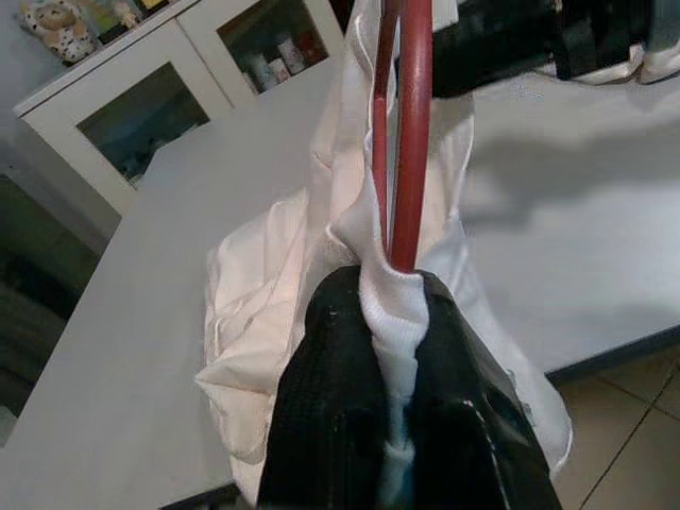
Need depth of point column 132, row 62 from the camera. Write numbers in words. eighty-nine centimetres
I'm checking: point column 193, row 58 further than 200 centimetres from the camera? True or false? false
Camera distance of point column 237, row 49? Write numbers in words. one hundred two centimetres
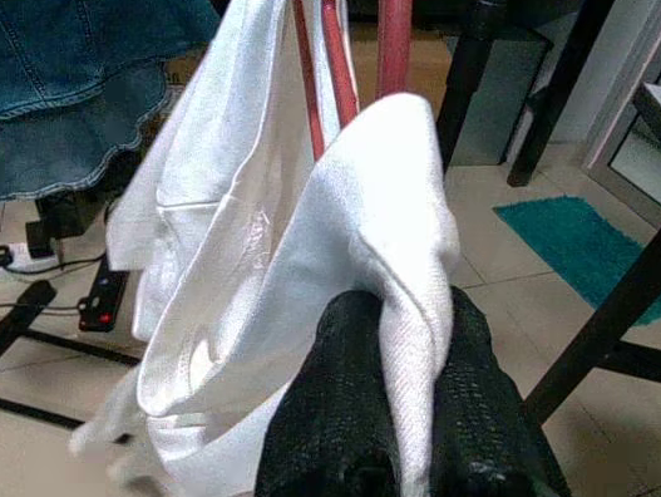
Need depth of point column 73, row 413 from the camera. Write numbers in words. ninety centimetres
I'm checking: point column 375, row 393 further than 3 centimetres from the camera? True or false? true
Camera distance of point column 63, row 55? Write numbers in words. fifty-four centimetres
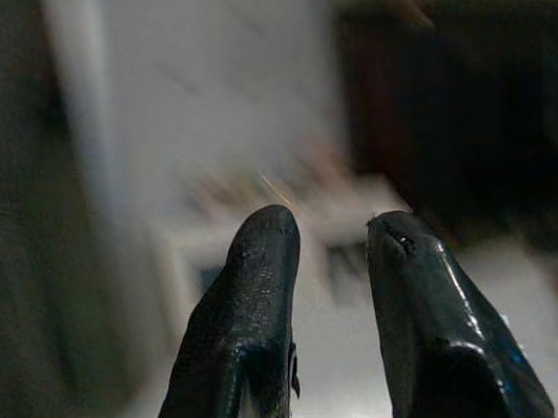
Need depth of point column 226, row 310 from the camera. Write numbers in words. six centimetres
I'm checking: point column 233, row 258 further than 3 centimetres from the camera? True or false? true
Camera distance of point column 263, row 266? Write numbers in words. seven centimetres
